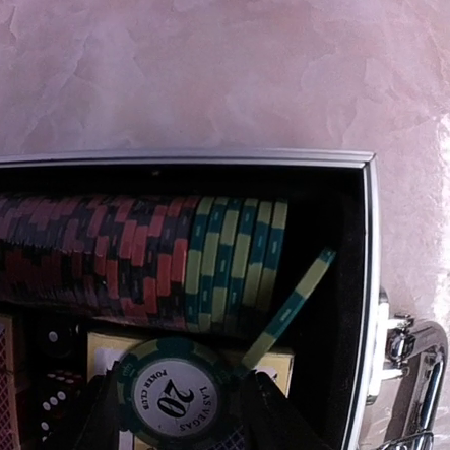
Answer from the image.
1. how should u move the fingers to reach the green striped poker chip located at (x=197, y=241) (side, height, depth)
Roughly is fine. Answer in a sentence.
In the tool frame, the green striped poker chip located at (x=197, y=241) is offset from the fingertips by 0.00m to the right, 0.04m up and 0.01m forward.
